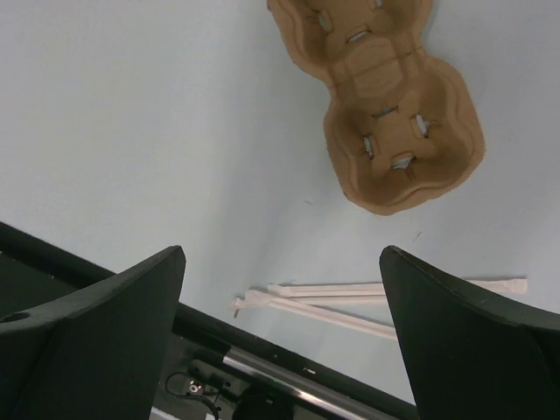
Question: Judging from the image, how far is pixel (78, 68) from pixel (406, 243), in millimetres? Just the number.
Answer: 362

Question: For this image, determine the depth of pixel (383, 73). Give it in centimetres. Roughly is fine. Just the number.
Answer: 24

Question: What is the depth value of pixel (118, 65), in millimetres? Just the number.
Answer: 328

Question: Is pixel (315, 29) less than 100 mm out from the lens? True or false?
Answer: False

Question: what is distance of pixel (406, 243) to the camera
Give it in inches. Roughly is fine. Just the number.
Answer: 12

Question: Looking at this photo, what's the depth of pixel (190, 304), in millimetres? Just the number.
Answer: 384

